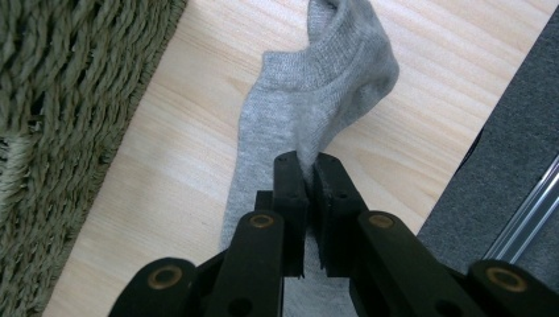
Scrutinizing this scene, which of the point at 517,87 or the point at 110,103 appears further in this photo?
the point at 517,87

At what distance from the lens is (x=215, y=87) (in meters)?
0.170

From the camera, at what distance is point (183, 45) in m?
0.167

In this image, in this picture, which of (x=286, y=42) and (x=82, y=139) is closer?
(x=82, y=139)

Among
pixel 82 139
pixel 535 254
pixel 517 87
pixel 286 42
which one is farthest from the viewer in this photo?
pixel 535 254

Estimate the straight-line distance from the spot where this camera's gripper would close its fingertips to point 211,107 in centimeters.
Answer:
8.5

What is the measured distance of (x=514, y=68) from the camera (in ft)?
0.532

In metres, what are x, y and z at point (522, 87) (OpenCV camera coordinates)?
(0.684, -0.197, 0.798)

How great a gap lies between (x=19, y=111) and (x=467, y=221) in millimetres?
1046

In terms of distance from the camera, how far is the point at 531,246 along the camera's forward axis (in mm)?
875

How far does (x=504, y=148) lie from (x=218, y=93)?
0.960 m

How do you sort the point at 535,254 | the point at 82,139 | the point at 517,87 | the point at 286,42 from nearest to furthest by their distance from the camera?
the point at 82,139 → the point at 286,42 → the point at 517,87 → the point at 535,254

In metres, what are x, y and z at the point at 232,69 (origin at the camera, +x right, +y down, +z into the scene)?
(-0.027, -0.052, 0.168)

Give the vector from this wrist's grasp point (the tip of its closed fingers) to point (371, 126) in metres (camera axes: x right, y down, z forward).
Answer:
(0.046, -0.026, 0.058)

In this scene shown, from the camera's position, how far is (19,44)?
0.086 m

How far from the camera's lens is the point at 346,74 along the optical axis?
94mm

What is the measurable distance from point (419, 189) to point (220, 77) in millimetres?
138

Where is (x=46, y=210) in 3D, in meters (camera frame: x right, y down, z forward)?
(-0.113, 0.026, 0.139)

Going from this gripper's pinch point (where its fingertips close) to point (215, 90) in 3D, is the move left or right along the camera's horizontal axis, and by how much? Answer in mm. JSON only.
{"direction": "left", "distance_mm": 46}

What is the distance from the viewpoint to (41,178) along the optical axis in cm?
12.3

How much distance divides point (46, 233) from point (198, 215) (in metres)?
0.078

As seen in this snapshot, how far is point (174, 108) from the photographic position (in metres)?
0.173

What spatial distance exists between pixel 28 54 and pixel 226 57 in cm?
9.4

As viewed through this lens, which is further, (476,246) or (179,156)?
(476,246)

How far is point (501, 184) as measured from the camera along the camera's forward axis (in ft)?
2.791

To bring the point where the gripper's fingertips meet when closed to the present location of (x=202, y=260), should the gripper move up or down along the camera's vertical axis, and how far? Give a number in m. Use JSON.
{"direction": "down", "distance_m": 0.061}

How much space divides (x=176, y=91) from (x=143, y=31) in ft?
0.129
